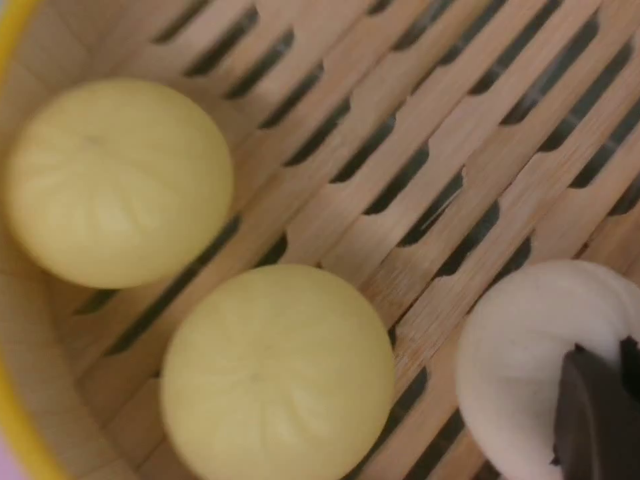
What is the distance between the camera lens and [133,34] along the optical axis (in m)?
0.193

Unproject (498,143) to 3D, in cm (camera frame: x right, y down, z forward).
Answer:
(5.7, -3.1, 19.0)

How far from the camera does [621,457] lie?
77 millimetres

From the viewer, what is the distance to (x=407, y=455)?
0.556 ft

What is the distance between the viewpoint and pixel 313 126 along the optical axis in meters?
0.191

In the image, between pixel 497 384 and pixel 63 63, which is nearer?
pixel 497 384

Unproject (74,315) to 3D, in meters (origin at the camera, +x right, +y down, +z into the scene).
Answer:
(-0.070, 0.022, 0.179)

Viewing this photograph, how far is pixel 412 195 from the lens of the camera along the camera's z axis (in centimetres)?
18.5

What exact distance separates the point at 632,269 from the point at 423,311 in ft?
0.213

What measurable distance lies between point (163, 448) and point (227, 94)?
10.8 centimetres

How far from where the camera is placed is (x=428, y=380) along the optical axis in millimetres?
174

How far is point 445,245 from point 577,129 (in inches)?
2.32

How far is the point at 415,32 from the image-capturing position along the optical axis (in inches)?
7.80

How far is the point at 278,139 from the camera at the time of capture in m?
0.191

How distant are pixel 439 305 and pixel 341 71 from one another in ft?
0.265

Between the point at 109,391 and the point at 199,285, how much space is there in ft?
0.124

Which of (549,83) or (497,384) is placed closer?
(497,384)

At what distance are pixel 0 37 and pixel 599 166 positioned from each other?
0.175 metres

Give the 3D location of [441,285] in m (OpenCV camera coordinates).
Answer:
(0.037, 0.014, 0.180)

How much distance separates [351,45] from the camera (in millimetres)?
196
